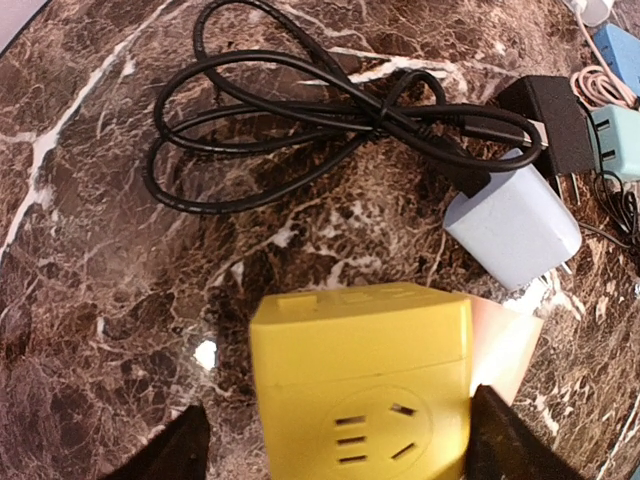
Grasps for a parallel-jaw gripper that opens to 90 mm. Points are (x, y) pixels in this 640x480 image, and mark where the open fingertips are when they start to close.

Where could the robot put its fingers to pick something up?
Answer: [[412, 191], [418, 96]]

